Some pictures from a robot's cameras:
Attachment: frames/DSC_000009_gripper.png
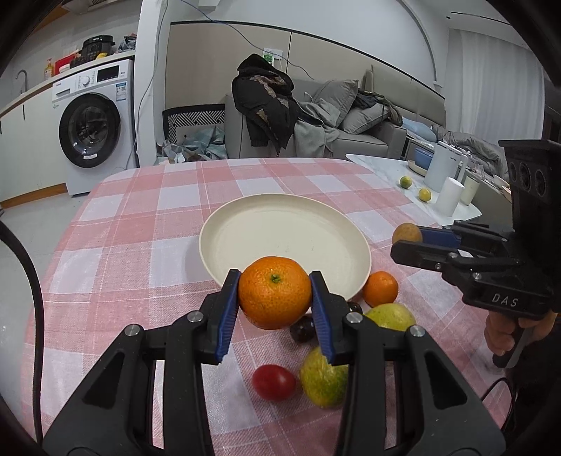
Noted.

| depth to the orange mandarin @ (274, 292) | 96mm |
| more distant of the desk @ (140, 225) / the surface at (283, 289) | the desk @ (140, 225) |
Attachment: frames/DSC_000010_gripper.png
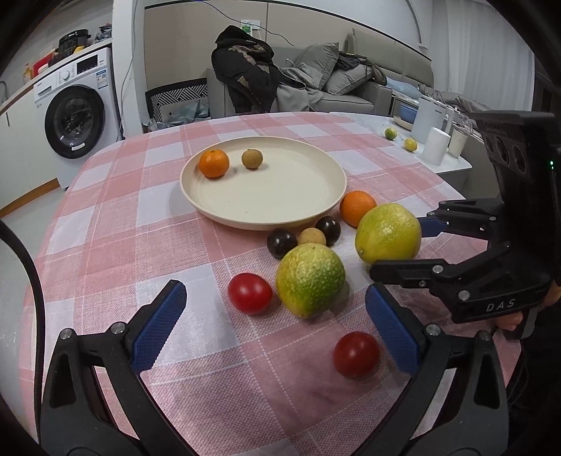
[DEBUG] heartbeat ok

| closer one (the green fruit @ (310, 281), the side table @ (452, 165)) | the green fruit |
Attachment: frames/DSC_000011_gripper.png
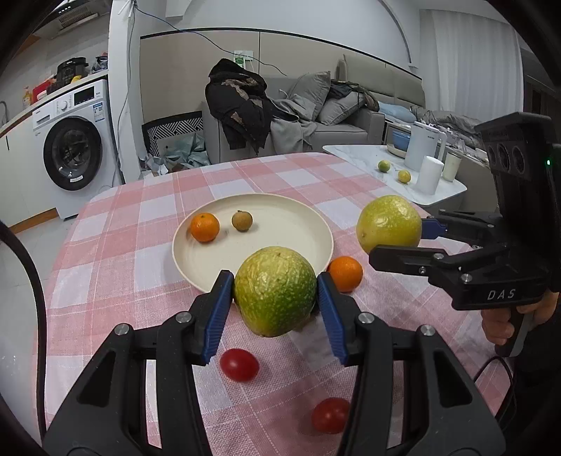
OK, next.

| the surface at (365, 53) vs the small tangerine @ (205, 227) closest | the small tangerine @ (205, 227) |
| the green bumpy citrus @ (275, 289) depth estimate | 102mm |
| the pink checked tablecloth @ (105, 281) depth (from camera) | 205mm |
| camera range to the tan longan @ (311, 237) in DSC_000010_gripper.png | 178mm |
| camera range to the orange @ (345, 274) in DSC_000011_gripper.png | 210mm |
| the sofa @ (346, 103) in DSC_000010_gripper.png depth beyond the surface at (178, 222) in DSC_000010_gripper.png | 1060mm |
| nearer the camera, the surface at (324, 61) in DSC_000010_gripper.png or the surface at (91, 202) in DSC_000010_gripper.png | the surface at (91, 202) in DSC_000010_gripper.png |
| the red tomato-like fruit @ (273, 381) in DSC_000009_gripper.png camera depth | 116mm |
